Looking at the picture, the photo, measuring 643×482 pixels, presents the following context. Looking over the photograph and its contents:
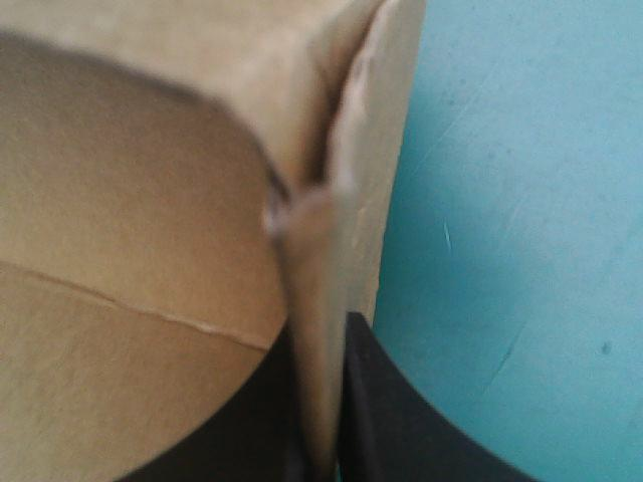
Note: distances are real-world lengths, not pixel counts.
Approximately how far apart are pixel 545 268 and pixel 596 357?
0.04m

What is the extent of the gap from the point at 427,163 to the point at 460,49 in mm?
50

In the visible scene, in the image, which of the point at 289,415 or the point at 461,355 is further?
the point at 461,355

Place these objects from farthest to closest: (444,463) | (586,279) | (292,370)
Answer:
(586,279)
(292,370)
(444,463)

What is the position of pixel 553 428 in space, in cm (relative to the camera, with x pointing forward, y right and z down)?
(20.8, 9.7, 8.8)

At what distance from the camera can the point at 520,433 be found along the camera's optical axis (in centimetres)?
21.1

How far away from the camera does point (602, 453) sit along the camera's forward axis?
0.669 ft

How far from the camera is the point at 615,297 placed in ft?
0.66

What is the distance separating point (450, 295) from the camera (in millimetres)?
217

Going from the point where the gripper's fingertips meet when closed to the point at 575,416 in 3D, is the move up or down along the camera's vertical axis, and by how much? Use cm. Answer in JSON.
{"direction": "down", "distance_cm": 5.0}

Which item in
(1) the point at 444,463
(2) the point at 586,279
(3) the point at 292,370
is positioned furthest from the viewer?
(2) the point at 586,279

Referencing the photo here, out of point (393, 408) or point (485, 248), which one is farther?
point (485, 248)

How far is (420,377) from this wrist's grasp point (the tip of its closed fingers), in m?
0.11

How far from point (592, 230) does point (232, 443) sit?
0.605 feet

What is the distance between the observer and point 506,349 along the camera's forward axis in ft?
0.69

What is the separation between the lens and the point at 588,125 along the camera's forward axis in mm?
203

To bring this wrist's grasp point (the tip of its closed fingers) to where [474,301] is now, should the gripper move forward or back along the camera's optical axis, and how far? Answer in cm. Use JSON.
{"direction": "forward", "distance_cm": 9.2}

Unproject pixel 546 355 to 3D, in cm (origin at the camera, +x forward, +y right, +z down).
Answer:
(20.8, 9.4, 5.8)

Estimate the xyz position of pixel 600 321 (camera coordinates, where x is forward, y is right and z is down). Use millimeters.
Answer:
(203, 114, 42)

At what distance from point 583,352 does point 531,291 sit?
0.03m

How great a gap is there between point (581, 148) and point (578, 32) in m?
0.05

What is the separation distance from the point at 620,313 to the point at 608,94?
0.09 m

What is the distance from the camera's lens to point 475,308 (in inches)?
8.44

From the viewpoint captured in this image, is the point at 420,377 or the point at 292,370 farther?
the point at 420,377

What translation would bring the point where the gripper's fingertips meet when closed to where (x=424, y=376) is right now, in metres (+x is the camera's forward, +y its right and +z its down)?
(0.097, 0.044, 0.038)

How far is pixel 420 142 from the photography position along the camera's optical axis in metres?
0.22

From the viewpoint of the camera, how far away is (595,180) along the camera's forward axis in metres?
0.20
